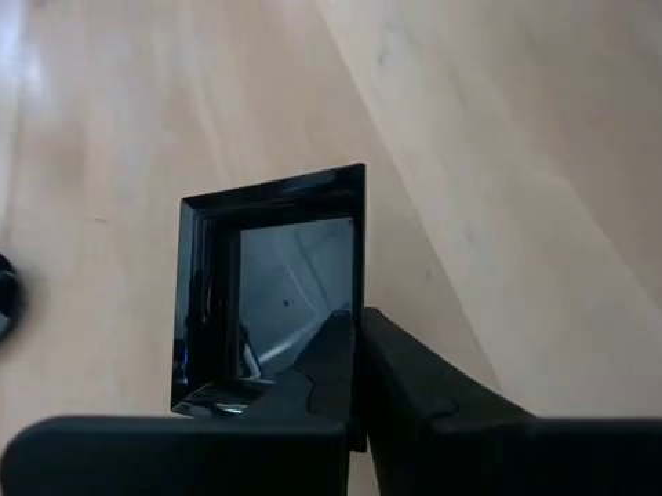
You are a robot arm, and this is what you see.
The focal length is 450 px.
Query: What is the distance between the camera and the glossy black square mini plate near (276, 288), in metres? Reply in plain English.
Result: Around 0.126m.
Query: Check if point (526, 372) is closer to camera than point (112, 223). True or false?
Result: True
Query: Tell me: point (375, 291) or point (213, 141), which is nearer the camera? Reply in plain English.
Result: Point (375, 291).
